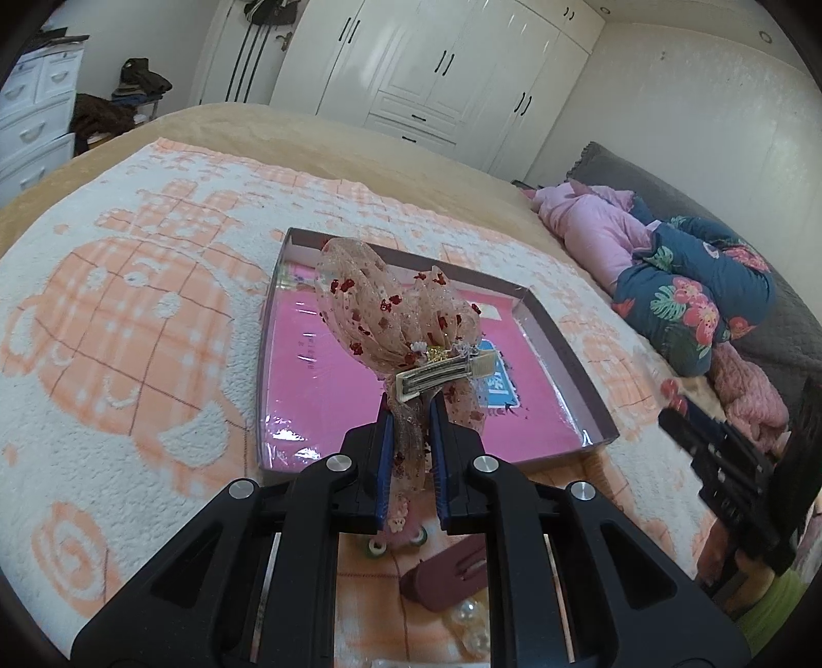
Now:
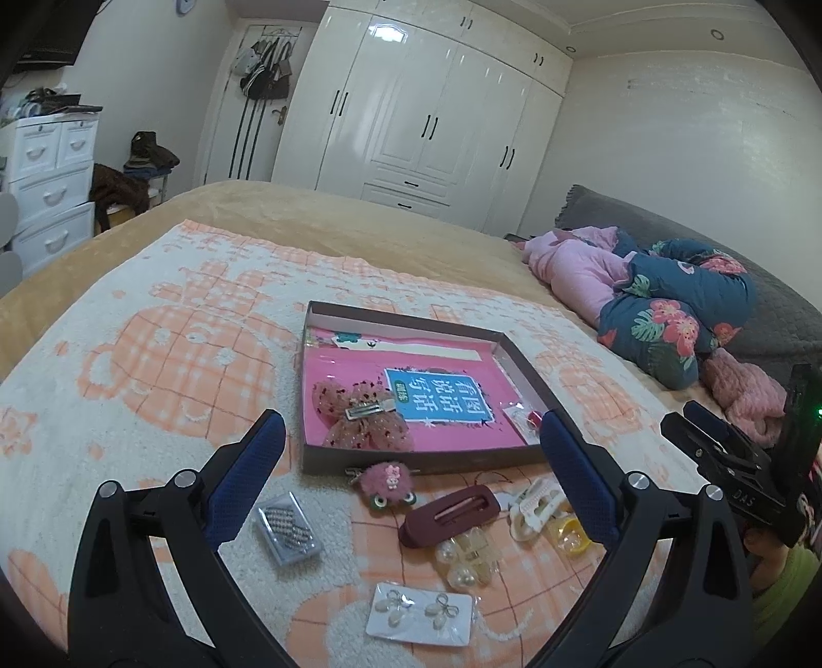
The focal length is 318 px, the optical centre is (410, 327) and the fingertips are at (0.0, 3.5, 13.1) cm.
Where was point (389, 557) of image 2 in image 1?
[387, 618]
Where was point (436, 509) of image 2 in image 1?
[456, 557]
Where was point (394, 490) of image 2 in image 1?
[399, 534]
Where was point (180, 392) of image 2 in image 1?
[105, 361]
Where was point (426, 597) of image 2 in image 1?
out of view
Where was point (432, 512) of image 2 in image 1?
[451, 562]
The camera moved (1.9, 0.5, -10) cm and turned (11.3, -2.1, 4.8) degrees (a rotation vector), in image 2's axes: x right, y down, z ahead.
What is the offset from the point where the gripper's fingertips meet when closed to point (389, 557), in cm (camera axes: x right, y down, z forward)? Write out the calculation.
In image 1: (387, 618)
Lens distortion: too large to triangulate
Estimated depth ~ 17.7 cm
Right of the camera ~ -1.4 cm
Down from the camera ~ 16.0 cm
From the fingertips = (right, down, depth) - fingertips = (-1.4, 16.0, 17.7) - (0.0, 3.5, 13.1) = (-1.4, 12.5, 4.6) cm
Between the fingers? no
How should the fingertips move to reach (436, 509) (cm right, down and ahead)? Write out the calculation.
In image 1: (456, 557)
Lens distortion: too large to triangulate
Estimated depth ~ 20.3 cm
Right of the camera ~ 1.9 cm
Down from the camera ~ 13.3 cm
From the fingertips = (right, down, depth) - fingertips = (1.9, 13.3, 20.3) - (0.0, 3.5, 13.1) = (1.9, 9.8, 7.2) cm
Between the fingers? no
